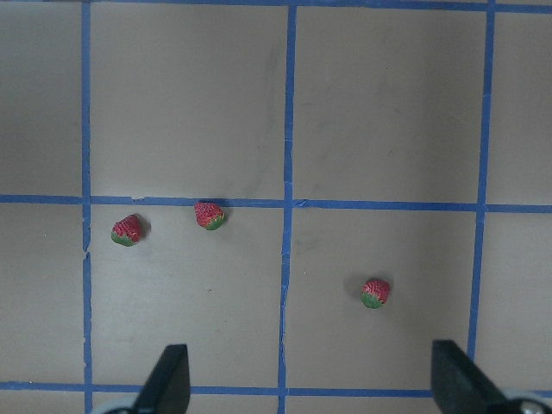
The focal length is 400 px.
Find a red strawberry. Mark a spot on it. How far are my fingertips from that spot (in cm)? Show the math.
Where the fingertips would meet: at (307, 352), depth ≈ 16.0 cm
Red strawberry: at (210, 215), depth ≈ 45.9 cm
Forward = object depth − fingertip depth = 45.9 − 16.0 = 29.9 cm
Right of the fingertips ≈ -8.9 cm
Down from the fingertips ≈ -5.0 cm
Straight-line distance = √(forward² + right² + down²) = √(29.9² + (-8.9)² + (-5.0)²) = 31.6 cm
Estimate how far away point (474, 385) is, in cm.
11.4
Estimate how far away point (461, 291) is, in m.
0.496
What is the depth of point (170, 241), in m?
0.488
